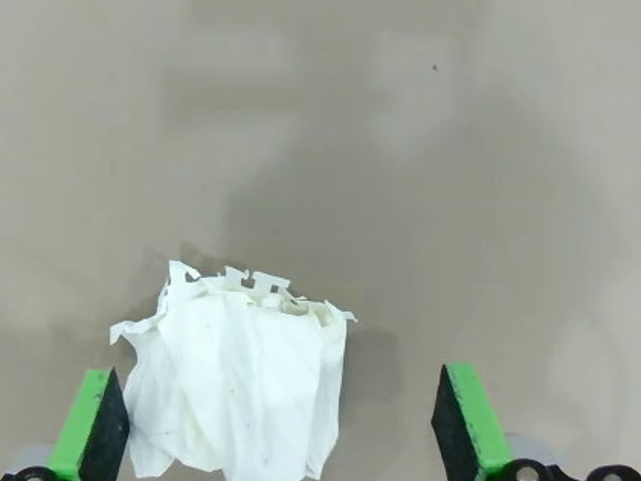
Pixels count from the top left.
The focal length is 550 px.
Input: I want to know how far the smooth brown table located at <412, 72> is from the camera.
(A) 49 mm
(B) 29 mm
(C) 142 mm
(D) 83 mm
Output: (C)
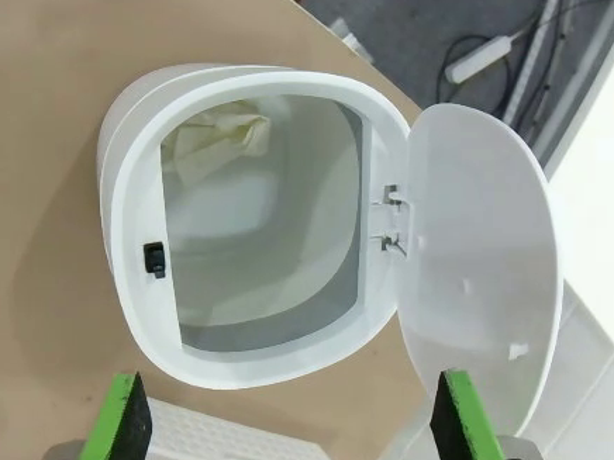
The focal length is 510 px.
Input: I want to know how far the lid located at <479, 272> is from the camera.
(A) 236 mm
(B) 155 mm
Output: (B)
